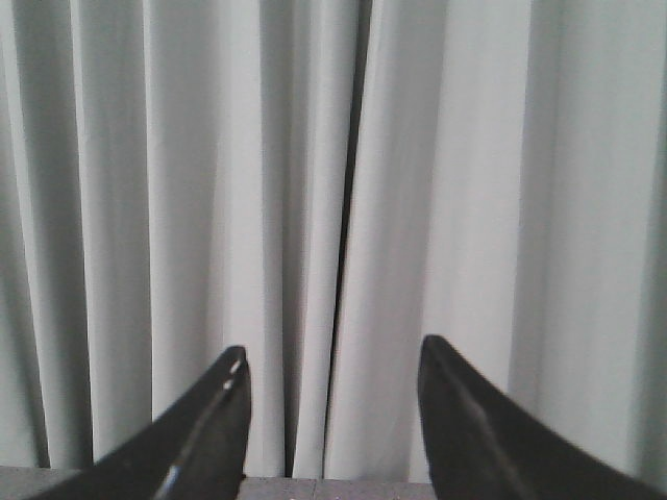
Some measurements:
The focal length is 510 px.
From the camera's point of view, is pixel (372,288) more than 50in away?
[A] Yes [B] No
B

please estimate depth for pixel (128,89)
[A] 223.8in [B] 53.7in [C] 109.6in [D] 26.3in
D

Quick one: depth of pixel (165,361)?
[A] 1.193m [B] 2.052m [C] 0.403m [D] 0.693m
D

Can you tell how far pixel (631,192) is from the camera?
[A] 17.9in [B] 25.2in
B

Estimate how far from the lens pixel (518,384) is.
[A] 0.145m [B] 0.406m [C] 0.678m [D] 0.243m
C

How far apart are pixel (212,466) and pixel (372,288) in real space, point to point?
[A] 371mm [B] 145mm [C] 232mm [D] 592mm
D

